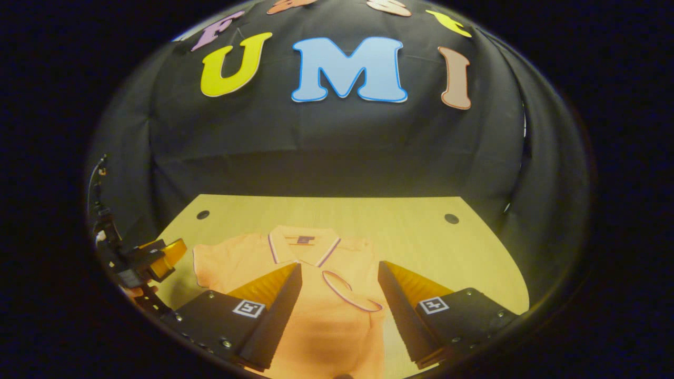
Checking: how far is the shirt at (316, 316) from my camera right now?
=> 21.9 centimeters.
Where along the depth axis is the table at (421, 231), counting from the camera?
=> 41.3 centimeters.
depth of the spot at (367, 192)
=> 58.2 centimeters.
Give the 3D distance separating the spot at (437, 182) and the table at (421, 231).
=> 26.4 centimeters.
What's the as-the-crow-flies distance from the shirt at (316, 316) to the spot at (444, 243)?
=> 36.6 centimeters.
